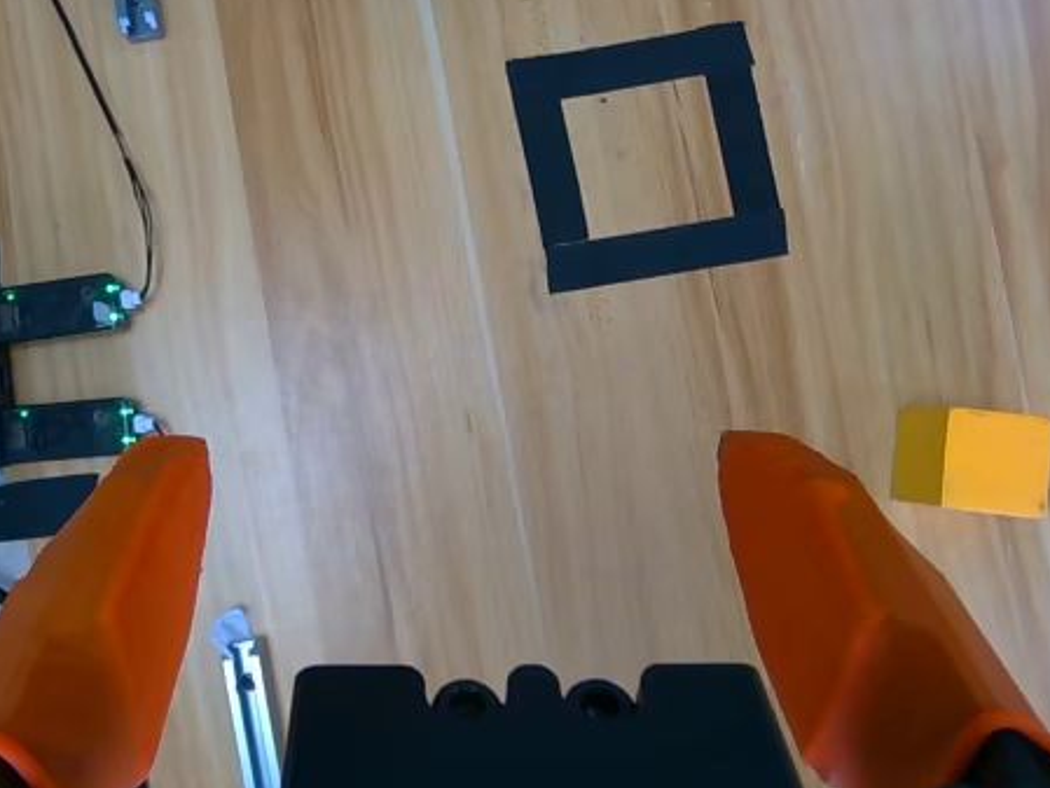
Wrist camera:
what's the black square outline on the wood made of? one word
tape
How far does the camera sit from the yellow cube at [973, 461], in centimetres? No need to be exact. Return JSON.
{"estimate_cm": 34}
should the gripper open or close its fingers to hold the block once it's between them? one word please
close
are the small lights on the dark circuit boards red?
no, they're green
